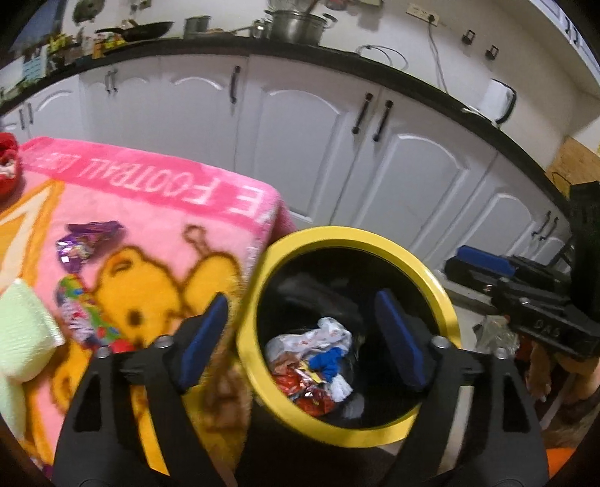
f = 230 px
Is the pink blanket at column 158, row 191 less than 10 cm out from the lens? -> nope
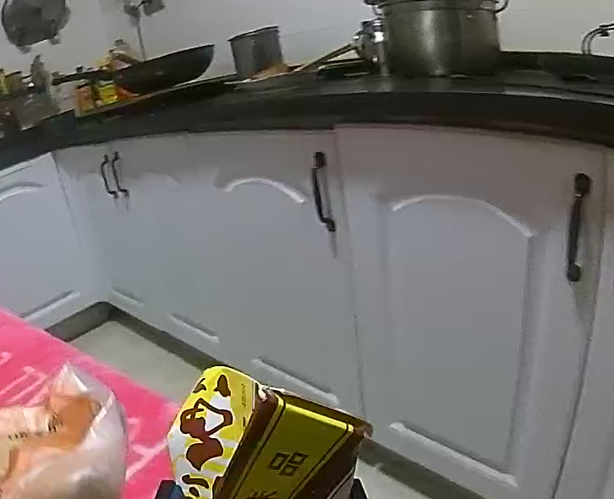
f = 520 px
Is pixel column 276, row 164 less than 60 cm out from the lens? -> nope
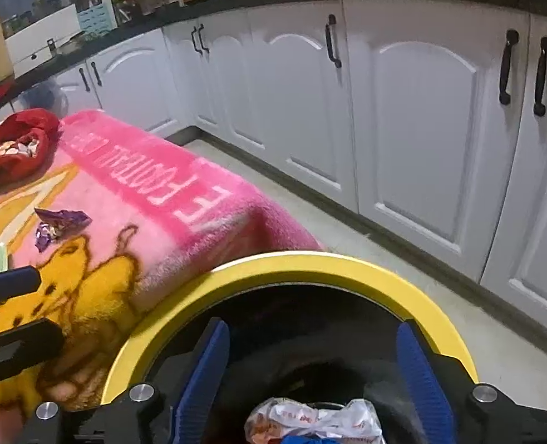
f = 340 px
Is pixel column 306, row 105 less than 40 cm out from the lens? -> nope
